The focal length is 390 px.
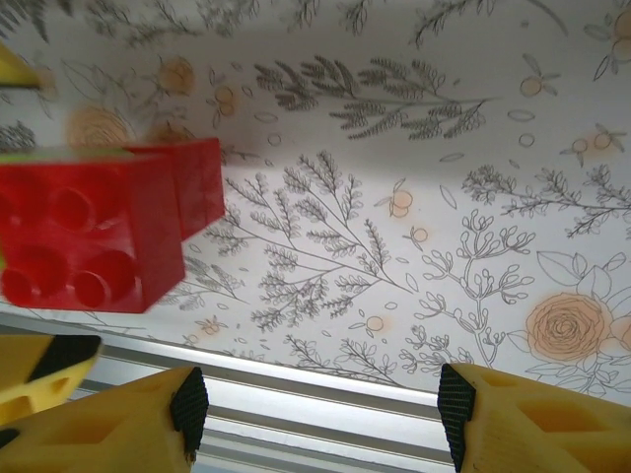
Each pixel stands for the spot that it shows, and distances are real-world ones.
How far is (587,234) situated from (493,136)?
0.066 m

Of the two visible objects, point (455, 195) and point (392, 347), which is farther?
point (392, 347)

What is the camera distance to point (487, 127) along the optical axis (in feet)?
0.572

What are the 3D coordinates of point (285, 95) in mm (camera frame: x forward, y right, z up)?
(183, -16, 67)

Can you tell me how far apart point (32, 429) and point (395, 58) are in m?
0.176

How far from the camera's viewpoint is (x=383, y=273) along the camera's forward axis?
0.660ft

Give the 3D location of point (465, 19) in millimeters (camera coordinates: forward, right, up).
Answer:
(163, 63, 93)

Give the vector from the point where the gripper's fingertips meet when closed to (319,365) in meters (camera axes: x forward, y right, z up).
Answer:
(0.129, 0.000, -0.039)

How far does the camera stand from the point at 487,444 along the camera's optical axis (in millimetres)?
70

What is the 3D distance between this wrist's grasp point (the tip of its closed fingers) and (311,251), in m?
0.114

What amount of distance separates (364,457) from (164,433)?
0.199 metres

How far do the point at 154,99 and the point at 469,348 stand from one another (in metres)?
0.209

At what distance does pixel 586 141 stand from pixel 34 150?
0.279 m

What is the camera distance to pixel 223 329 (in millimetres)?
225

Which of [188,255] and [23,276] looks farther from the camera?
[188,255]

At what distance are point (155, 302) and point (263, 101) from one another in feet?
0.422

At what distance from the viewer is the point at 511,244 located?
0.187 m

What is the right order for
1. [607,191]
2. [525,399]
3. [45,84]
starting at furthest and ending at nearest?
[45,84] → [607,191] → [525,399]

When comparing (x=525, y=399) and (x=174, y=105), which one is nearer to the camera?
(x=525, y=399)

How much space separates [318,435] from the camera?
238mm

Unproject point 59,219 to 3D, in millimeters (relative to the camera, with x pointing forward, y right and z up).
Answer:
(73, -49, 3)

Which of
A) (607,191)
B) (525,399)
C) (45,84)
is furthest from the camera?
(45,84)

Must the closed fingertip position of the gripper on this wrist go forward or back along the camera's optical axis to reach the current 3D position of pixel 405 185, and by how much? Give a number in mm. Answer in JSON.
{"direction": "forward", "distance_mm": 94}

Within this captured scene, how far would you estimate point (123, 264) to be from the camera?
7.7 centimetres

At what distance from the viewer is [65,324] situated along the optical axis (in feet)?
0.792

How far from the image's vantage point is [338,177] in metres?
0.190

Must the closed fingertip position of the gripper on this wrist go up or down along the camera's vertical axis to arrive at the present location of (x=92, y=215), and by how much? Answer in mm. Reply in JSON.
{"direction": "up", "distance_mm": 40}
